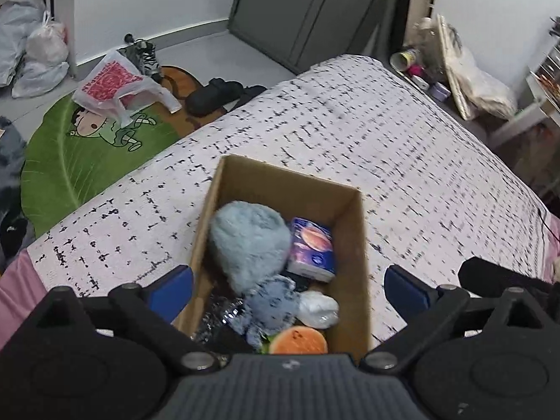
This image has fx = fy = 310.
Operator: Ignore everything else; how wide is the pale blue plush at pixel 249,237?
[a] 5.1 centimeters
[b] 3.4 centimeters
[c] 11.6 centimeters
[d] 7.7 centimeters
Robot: [d]
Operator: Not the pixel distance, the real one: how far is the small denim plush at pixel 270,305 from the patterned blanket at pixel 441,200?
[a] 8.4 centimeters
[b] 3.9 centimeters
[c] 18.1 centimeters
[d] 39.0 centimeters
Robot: [d]
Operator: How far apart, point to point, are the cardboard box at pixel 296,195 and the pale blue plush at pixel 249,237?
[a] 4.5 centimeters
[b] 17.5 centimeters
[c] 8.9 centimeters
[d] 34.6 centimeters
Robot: [c]
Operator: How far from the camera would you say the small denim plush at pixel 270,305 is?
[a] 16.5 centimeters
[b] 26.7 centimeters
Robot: [b]
